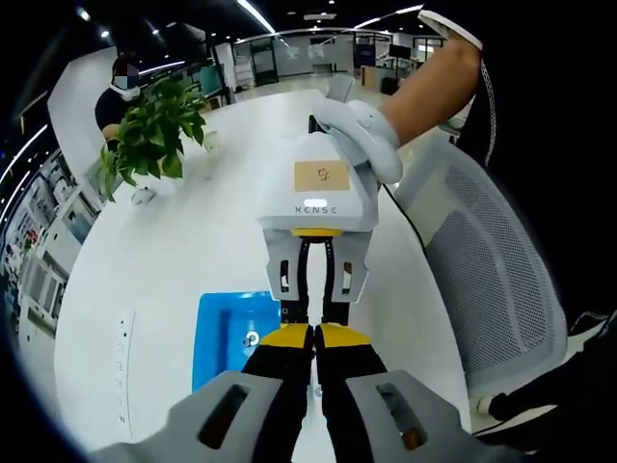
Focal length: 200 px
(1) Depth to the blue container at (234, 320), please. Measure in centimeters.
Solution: 27.0 centimeters
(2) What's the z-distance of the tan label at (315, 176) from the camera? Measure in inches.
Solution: 3.6 inches
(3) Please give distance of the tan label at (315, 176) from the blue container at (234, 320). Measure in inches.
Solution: 10.5 inches
